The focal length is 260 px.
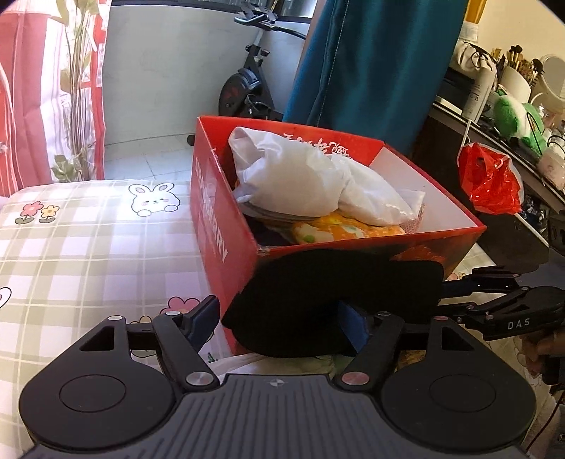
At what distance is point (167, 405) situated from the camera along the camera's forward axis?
0.048 m

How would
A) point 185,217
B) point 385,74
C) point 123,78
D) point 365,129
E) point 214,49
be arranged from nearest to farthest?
1. point 185,217
2. point 385,74
3. point 365,129
4. point 123,78
5. point 214,49

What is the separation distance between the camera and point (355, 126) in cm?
46.9

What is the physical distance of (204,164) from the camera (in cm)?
23.5

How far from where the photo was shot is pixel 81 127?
1.745ft

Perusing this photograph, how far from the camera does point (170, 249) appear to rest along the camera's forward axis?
0.933 feet

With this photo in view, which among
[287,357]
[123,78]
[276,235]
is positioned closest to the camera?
[287,357]

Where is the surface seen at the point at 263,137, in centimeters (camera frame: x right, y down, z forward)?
(-1.4, -10.4, 25.8)

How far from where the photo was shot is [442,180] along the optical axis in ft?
2.670

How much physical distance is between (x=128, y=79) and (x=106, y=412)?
189.5 cm

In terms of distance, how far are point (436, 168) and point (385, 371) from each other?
3.116ft

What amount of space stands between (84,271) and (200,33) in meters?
1.826

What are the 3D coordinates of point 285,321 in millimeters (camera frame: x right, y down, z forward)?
(5, 49, 151)

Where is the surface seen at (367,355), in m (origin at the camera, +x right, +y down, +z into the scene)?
(0.026, 0.034, 0.070)

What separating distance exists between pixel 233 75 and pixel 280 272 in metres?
1.776

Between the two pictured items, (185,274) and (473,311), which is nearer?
(473,311)

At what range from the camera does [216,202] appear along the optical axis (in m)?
0.202

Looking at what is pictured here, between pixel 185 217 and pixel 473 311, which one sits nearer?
pixel 473 311

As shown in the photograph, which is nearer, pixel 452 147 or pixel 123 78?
pixel 452 147

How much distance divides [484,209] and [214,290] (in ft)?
1.664

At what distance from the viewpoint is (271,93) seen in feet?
4.828

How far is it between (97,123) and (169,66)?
3.625ft

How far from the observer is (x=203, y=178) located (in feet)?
0.788
